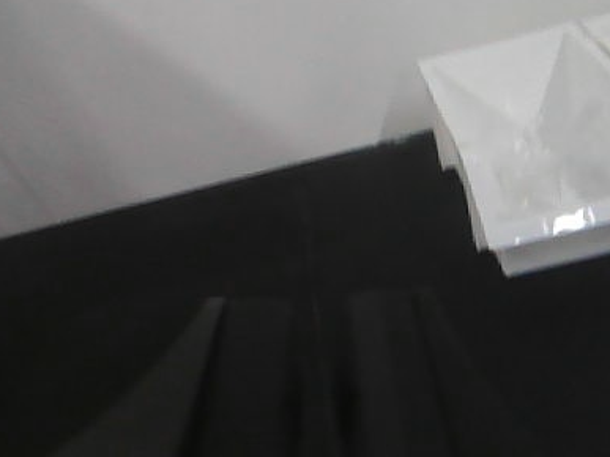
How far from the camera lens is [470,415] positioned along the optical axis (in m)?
0.087

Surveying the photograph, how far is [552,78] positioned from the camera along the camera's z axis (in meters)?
0.741

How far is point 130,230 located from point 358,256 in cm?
27.3

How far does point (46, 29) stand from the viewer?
760 millimetres

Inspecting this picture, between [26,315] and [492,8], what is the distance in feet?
1.816

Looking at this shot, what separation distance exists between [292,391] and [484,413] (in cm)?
2.3

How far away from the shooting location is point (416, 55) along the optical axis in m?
0.801

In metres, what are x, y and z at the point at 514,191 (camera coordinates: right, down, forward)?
(0.184, -0.032, 0.680)

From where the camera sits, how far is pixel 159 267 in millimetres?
777

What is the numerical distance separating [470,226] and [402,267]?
0.251ft

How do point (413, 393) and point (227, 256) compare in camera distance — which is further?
point (227, 256)

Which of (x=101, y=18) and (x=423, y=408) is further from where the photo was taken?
(x=101, y=18)

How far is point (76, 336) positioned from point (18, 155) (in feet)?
0.759

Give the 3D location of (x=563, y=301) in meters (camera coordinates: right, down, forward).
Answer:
(0.198, 0.056, 0.603)

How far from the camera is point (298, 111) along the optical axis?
2.726 feet

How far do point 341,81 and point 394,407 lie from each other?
0.747 metres

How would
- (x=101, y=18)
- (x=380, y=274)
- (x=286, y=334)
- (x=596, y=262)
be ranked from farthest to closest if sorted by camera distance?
(x=101, y=18), (x=380, y=274), (x=596, y=262), (x=286, y=334)

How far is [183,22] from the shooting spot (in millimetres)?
765

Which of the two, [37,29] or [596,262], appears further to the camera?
[37,29]

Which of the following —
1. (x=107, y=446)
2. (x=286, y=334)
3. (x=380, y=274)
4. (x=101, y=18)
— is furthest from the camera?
(x=101, y=18)

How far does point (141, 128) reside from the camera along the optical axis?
83.0 cm

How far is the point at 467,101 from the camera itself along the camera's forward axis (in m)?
0.753

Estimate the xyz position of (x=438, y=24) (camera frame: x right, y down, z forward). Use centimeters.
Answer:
(13.8, -21.0, 78.1)
